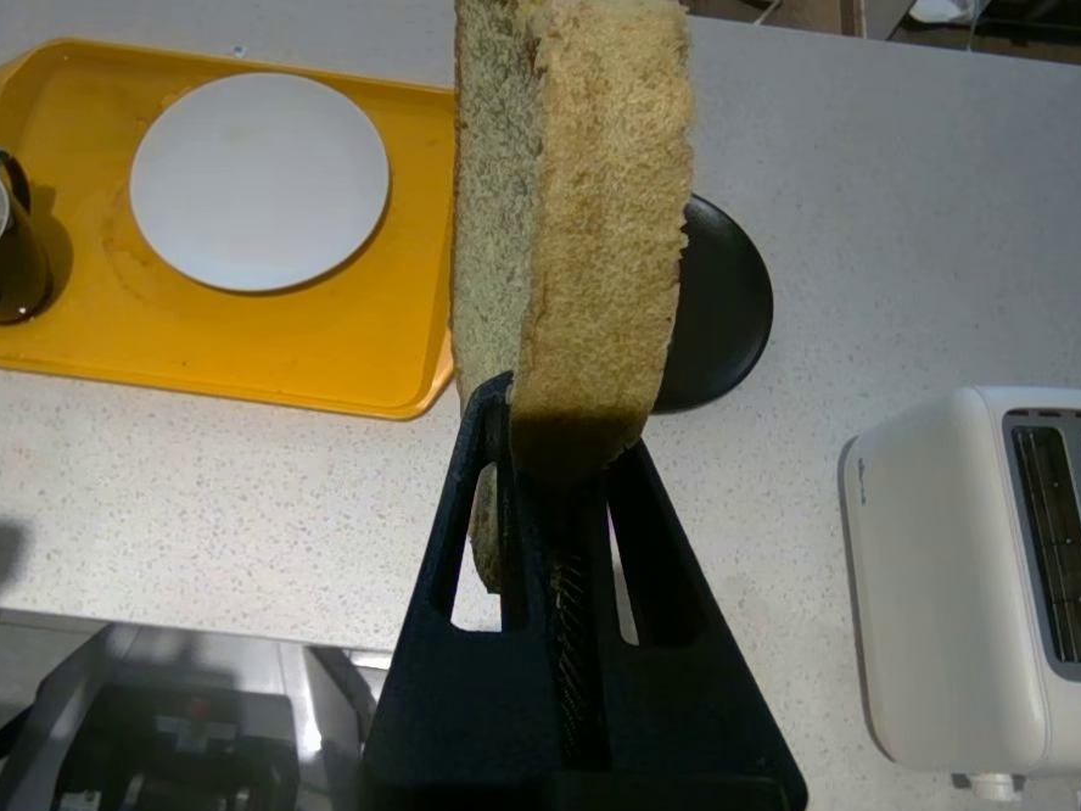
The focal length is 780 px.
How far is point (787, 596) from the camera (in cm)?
57.5
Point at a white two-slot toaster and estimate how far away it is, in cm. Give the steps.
Location: (1024, 572)
Endpoints: (1018, 387), (1061, 775)
Size in pixels = √((1061 − 1018)² + (775 − 387)²) = 390 px
True size ≈ 21.1 cm
Distance from the camera = focal length × true size ÷ size in pixels = 780 × 21.1 ÷ 390 = 42.2 cm
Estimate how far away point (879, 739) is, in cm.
52.8
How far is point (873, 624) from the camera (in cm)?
53.5
